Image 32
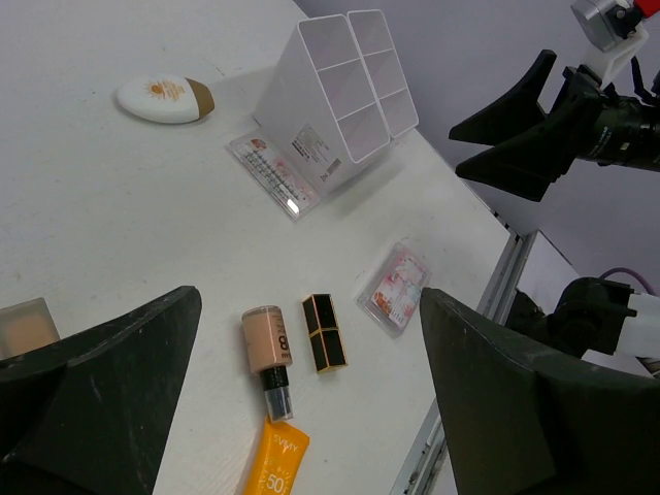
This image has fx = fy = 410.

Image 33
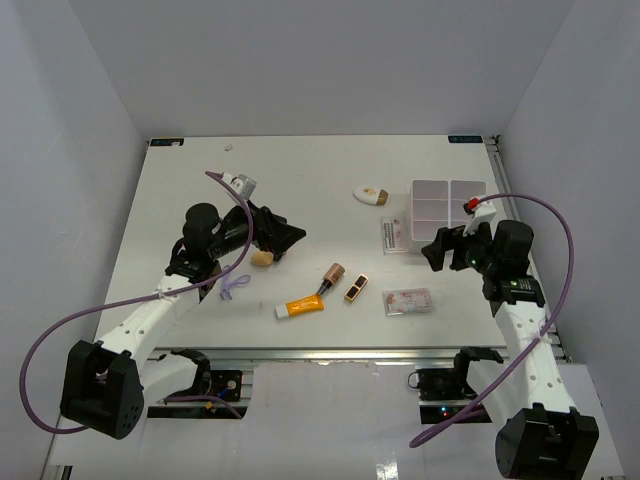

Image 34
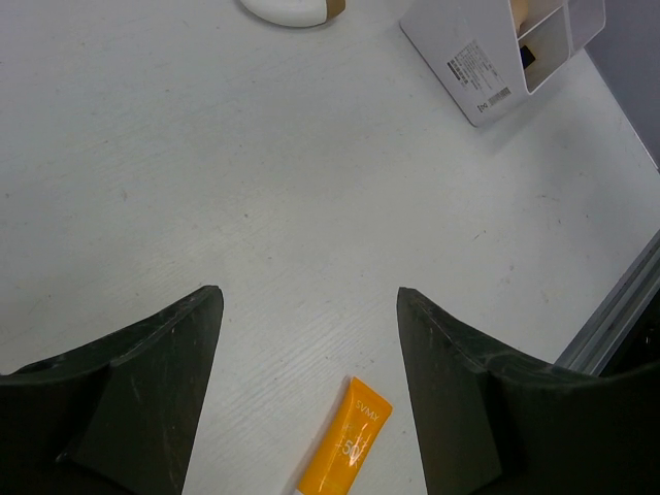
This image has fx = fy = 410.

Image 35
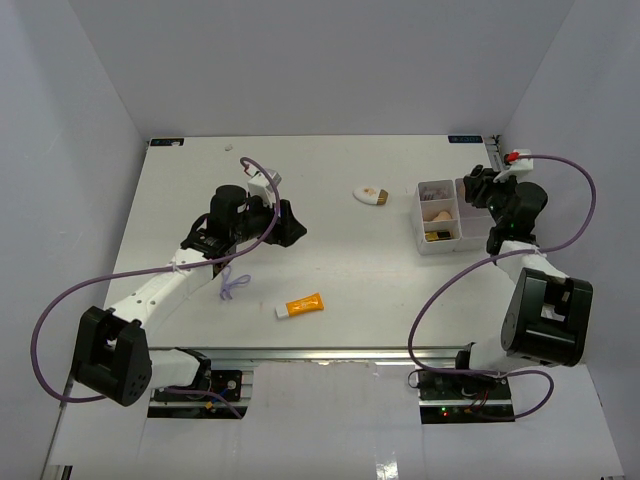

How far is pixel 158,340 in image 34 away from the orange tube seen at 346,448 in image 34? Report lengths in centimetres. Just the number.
24.5
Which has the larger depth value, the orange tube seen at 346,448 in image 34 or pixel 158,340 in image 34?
orange tube seen at 346,448 in image 34
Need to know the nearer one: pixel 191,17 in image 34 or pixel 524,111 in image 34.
pixel 191,17 in image 34
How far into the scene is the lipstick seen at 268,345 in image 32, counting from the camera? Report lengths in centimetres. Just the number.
34.2
